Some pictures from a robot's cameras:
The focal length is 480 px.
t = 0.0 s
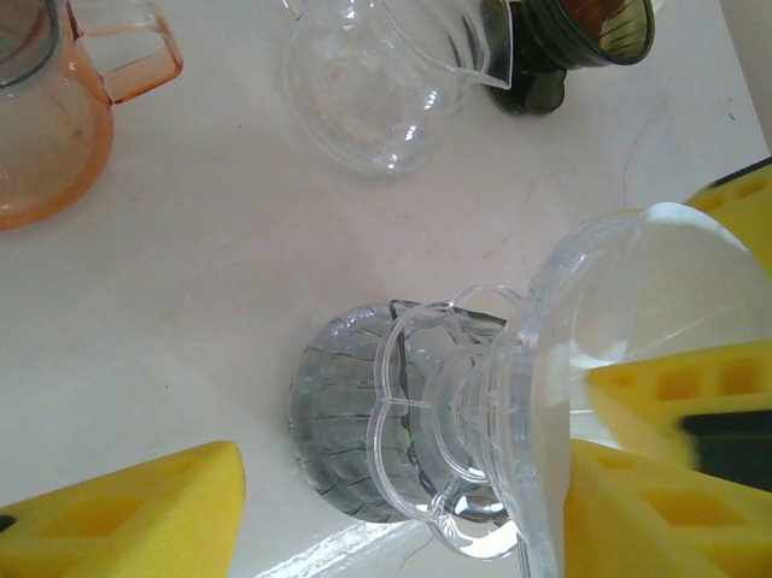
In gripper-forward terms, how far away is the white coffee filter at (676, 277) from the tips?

0.046 metres.

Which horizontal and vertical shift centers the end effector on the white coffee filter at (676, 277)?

I'd say 0.075 metres to the right and 0.020 metres up.

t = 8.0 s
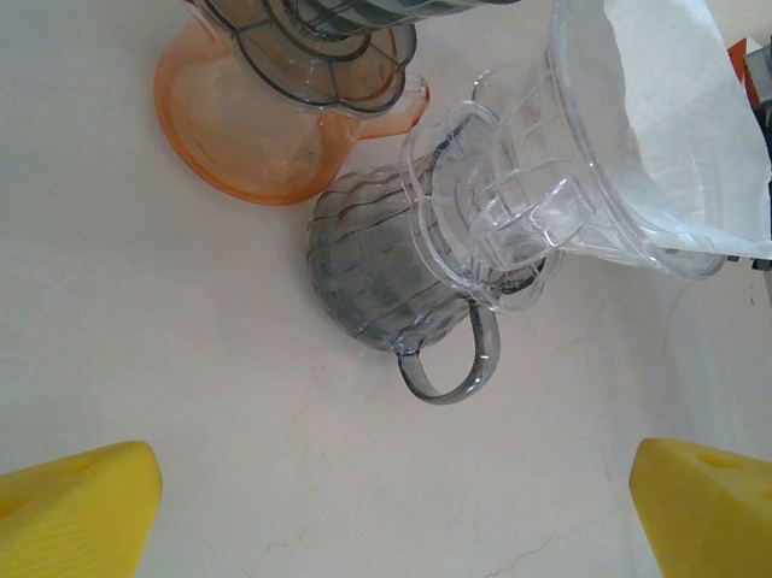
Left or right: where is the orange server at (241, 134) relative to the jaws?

Hmm, left.

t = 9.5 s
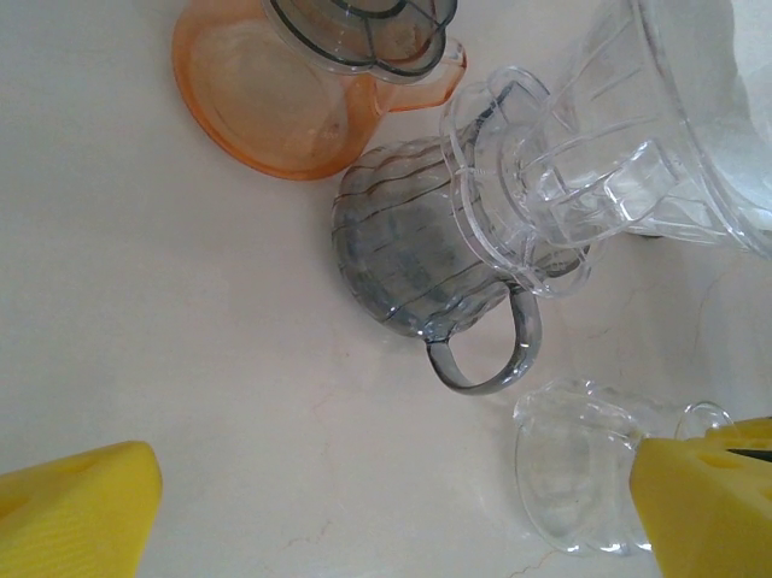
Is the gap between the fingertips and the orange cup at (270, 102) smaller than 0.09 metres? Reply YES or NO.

NO

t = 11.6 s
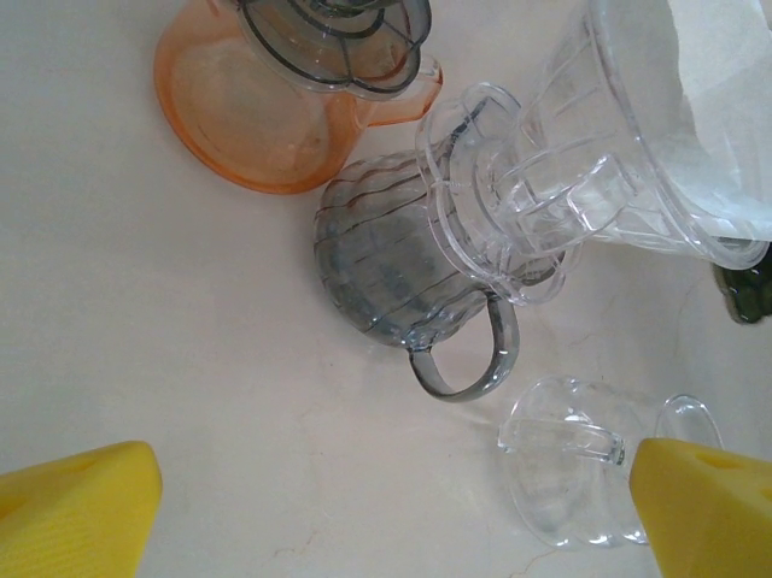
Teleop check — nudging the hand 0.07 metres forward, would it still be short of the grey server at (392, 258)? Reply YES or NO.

YES

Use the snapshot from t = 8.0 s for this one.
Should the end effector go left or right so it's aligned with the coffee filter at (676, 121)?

Right!

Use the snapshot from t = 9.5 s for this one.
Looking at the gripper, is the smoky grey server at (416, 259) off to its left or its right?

The answer is right.

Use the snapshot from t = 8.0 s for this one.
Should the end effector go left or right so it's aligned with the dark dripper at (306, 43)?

For the dark dripper at (306, 43), it's left.

